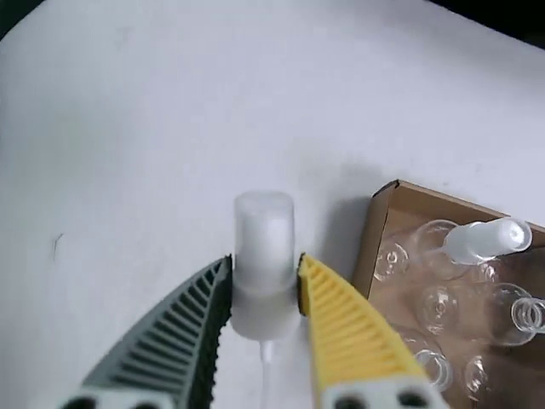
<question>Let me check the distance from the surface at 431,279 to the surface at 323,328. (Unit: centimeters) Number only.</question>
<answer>26.1</answer>
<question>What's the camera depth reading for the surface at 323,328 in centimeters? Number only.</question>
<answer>10.0</answer>
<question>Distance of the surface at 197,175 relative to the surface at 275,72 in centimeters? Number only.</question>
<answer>12.3</answer>
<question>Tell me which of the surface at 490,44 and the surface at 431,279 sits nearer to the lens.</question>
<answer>surface at 431,279</answer>
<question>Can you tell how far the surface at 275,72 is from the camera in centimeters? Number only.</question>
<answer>36.3</answer>
